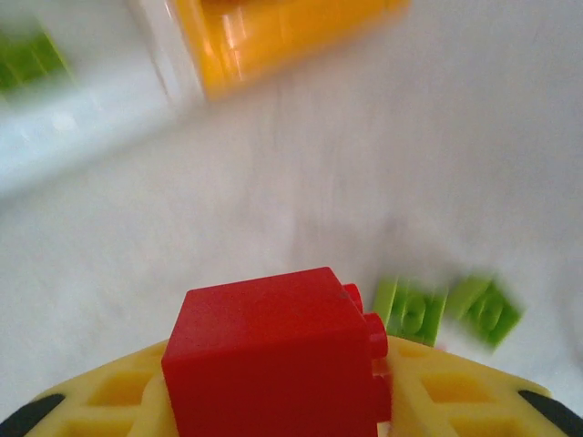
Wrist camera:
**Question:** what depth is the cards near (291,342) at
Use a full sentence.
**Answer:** I don't see any cards in this image.

**Question:** The point at (332,150) — depth? Use a full sentence.
**Answer:** Relative to the camera, the point at (332,150) sits at a depth of 21.0 centimetres.

**Question:** I'd like the distance from the camera to the point at (361,135). Use a full sentence.
**Answer:** The camera sees the point at (361,135) at a depth of 21.4 centimetres.

**Question:** depth from camera for the red lego near (273,346)
Use a full sentence.
**Answer:** From the lens, the red lego near (273,346) is about 6.5 centimetres away.

